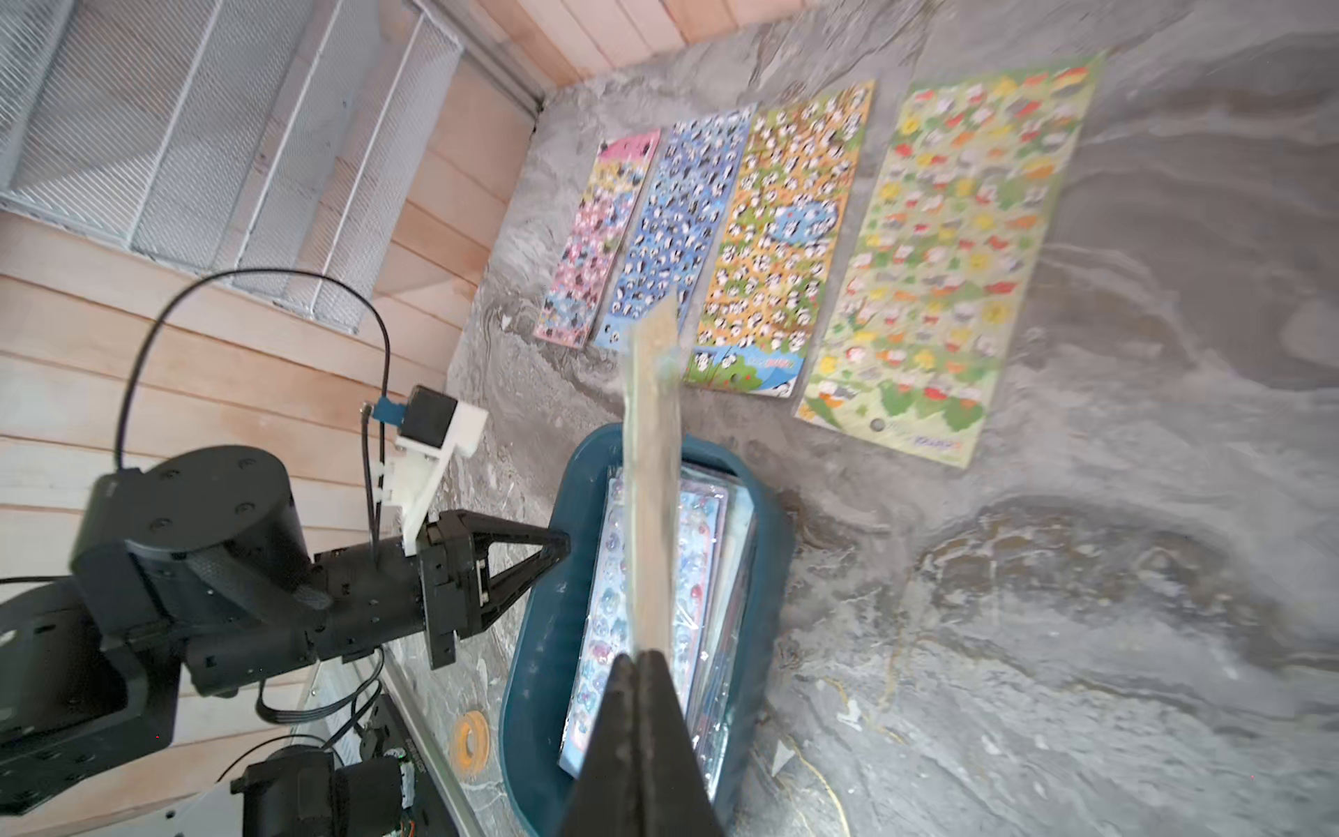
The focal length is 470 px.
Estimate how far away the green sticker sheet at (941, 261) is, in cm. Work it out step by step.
Real span: about 21.9 cm
Edge pixels: (881, 444), (1005, 72)
Span in the image = sqrt((1005 - 881)^2 + (444 - 72)^2) = 392 px
Depth = focal length * real span / span in the image = 470 * 21.9 / 392 = 26.3 cm
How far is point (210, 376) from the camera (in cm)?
53.2
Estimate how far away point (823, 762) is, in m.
0.26
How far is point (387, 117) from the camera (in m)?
0.52
